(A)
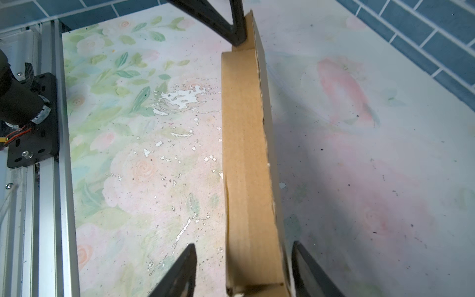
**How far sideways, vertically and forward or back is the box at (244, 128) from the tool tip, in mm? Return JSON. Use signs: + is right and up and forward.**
{"right_mm": 4, "up_mm": 47, "forward_mm": 60}

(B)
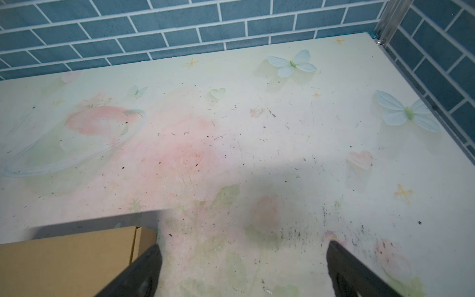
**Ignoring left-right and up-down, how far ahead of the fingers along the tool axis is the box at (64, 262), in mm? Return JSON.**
{"answer_mm": 63}

